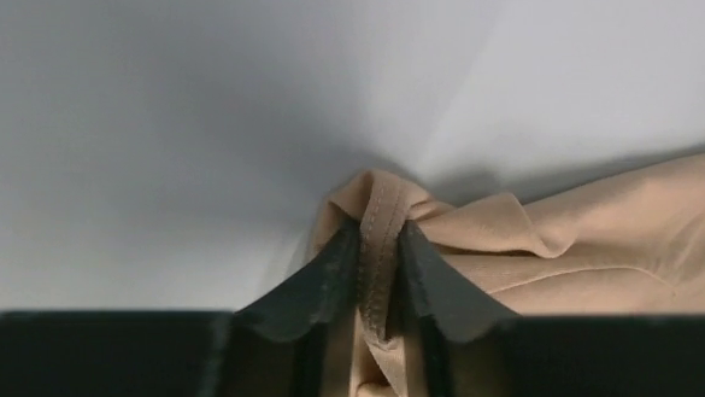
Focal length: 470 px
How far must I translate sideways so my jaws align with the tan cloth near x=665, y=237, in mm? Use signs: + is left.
-119
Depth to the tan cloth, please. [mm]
190
